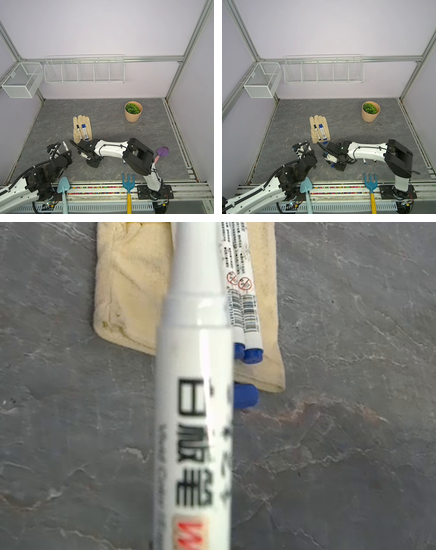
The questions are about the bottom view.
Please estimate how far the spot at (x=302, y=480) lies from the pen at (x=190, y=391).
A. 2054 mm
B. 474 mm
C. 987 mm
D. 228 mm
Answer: D
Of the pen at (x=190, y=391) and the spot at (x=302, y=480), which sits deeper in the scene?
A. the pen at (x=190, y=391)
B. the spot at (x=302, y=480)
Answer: B
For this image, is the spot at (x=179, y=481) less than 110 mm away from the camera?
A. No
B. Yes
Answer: B
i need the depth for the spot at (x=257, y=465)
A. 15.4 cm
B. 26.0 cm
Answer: B
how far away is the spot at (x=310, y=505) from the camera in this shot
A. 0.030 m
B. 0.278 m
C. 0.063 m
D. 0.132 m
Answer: B
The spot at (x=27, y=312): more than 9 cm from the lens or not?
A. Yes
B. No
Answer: A
